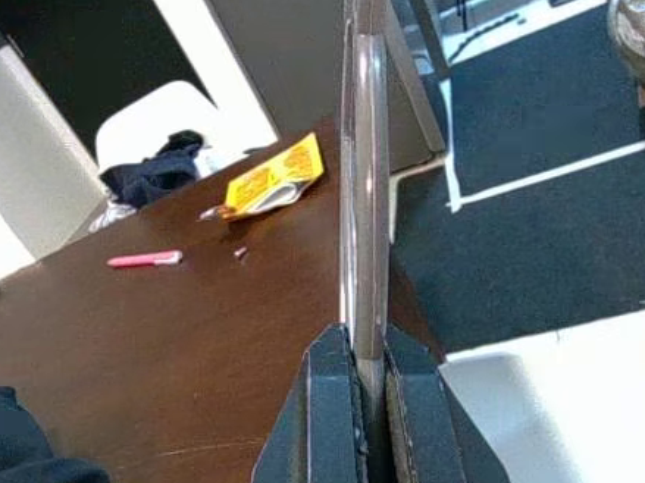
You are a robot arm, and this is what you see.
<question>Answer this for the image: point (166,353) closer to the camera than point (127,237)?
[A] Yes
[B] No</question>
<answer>A</answer>
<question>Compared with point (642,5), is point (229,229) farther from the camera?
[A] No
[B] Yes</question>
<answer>A</answer>
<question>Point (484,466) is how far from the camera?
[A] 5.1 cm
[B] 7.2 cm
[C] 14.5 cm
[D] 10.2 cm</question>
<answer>B</answer>
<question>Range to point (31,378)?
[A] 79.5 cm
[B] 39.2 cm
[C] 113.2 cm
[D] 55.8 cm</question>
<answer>D</answer>
